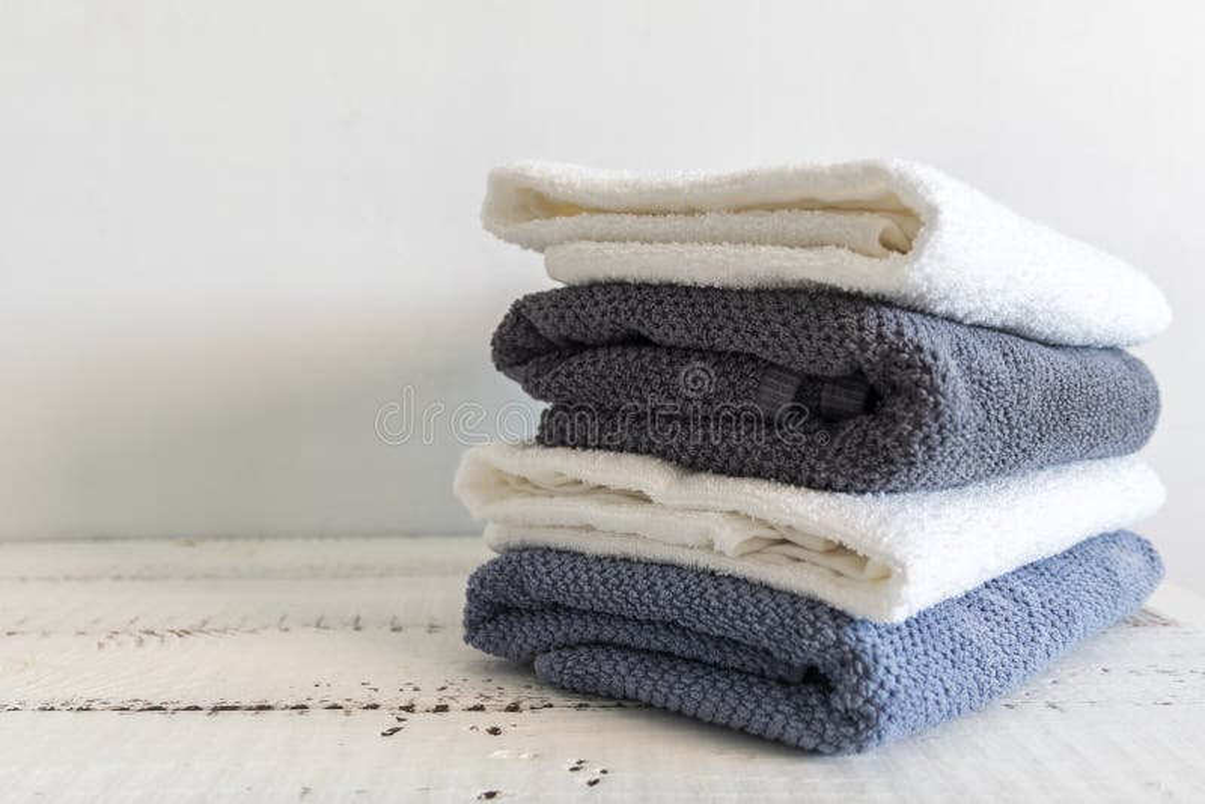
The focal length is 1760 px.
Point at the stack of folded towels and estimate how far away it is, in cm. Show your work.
Pixel: (812, 444)
Endpoints: (475, 450), (1150, 469)
Span in the image = √((1150 − 475)² + (469 − 450)²) = 675 px
Physical span ≈ 32.5 cm
Distance from the camera = focal length × physical span ÷ span in the image = 1760 × 32.5 ÷ 675 = 84.7 cm
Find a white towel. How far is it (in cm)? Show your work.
Pixel: (799, 521)
Endpoints: (461, 497), (1148, 515)
Span in the image = √((1148 − 461)² + (515 − 497)²) = 687 px
Physical span ≈ 33.2 cm
Distance from the camera = focal length × physical span ÷ span in the image = 1760 × 33.2 ÷ 687 = 85.1 cm
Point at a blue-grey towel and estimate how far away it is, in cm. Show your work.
Pixel: (796, 640)
Endpoints: (470, 640), (1139, 604)
Span in the image = √((1139 − 470)² + (640 − 604)²) = 670 px
Physical span ≈ 32.3 cm
Distance from the camera = focal length × physical span ÷ span in the image = 1760 × 32.3 ÷ 670 = 84.8 cm
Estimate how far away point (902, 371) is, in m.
0.785
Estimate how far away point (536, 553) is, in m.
0.916
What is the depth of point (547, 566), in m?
0.899
